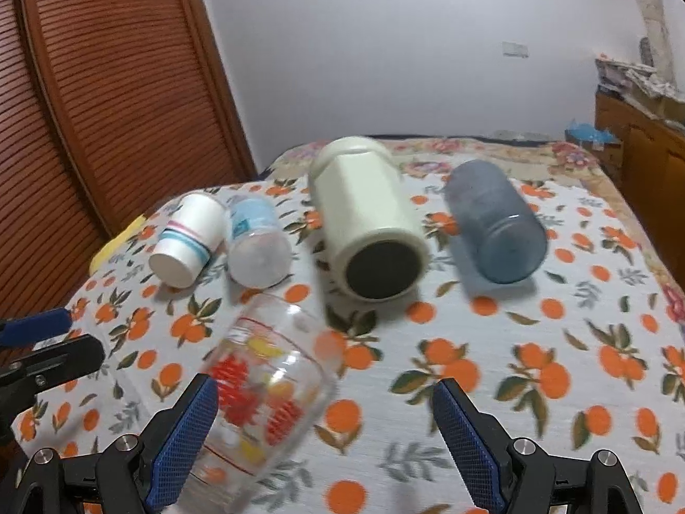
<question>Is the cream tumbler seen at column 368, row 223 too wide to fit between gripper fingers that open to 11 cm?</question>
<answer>No</answer>
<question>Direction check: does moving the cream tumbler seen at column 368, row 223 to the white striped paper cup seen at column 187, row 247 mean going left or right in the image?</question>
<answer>Left</answer>
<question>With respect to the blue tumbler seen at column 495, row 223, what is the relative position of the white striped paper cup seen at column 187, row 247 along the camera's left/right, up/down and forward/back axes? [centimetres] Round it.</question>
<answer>Left 25 cm / down 1 cm / forward 8 cm</answer>
